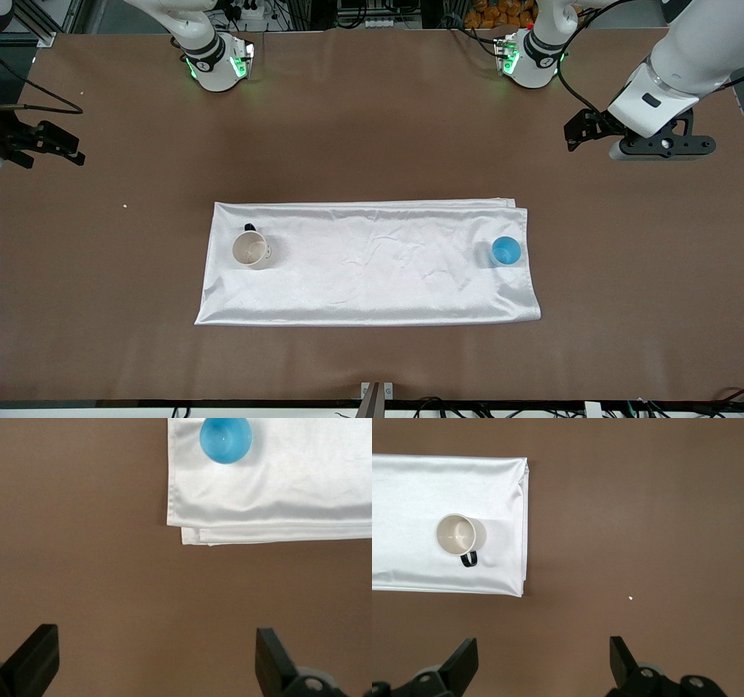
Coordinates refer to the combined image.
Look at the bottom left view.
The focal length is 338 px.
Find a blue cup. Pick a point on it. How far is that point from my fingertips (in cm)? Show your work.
Where the fingertips would meet: pixel (157, 642), depth ≈ 16.4 cm
Blue cup: pixel (226, 436), depth ≈ 46.5 cm
Forward = object depth - fingertip depth = 46.5 - 16.4 = 30.1 cm
Right of the fingertips ≈ 7.5 cm
Down from the fingertips ≈ -17.1 cm
Distance = √(forward² + right² + down²) = √(30.1² + 7.5² + (-17.1)²) = 35.4 cm
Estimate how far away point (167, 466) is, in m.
0.567
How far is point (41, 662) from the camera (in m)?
0.133
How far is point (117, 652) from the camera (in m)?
0.630
